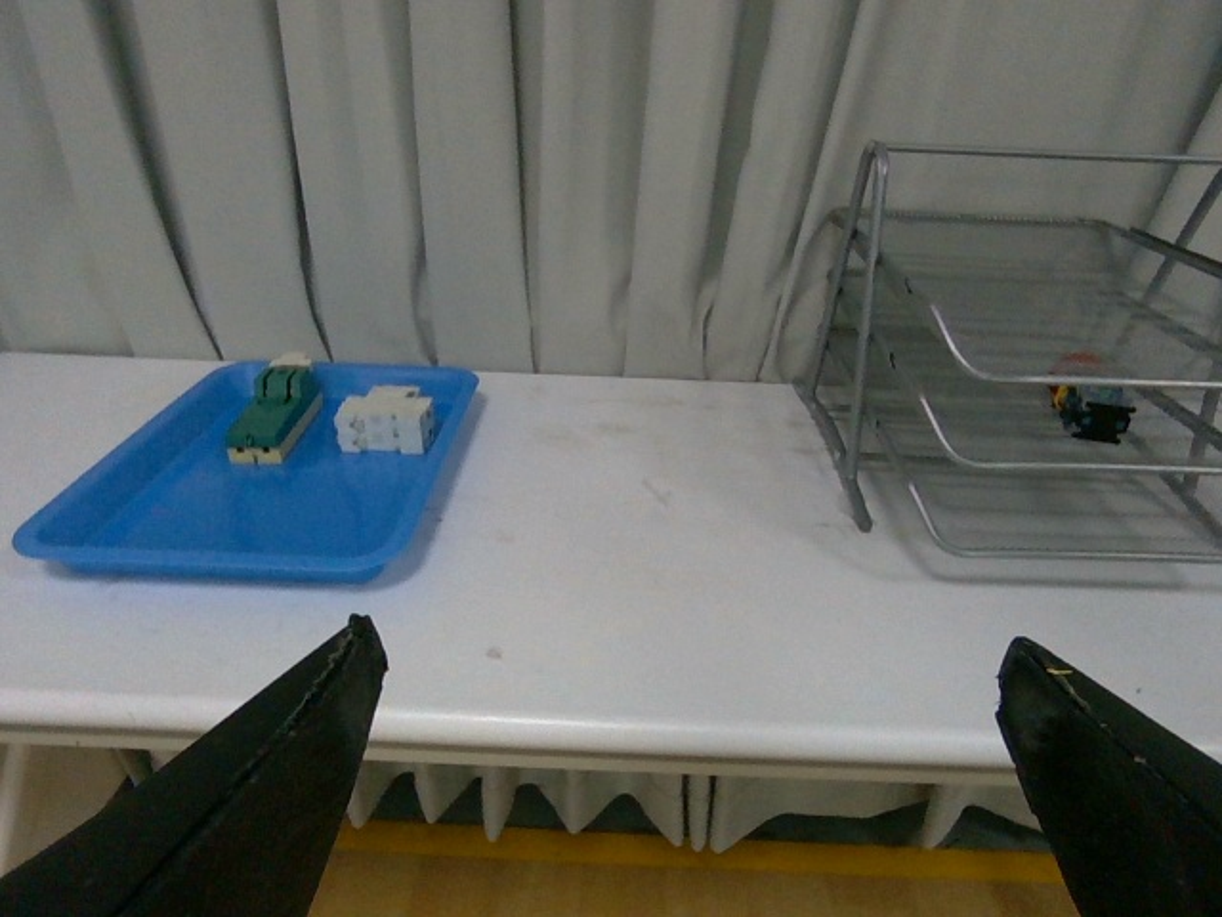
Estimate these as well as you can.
Can the hand, opened 4.6 centimetres, get around the white block seen at x=386, y=423?
nope
I'd like to know the width of the green-and-cream block seen at x=273, y=413. Report lengths in cm.
5.2
distance camera the button seen at x=1093, y=405
Report lengths in cm.
67.1
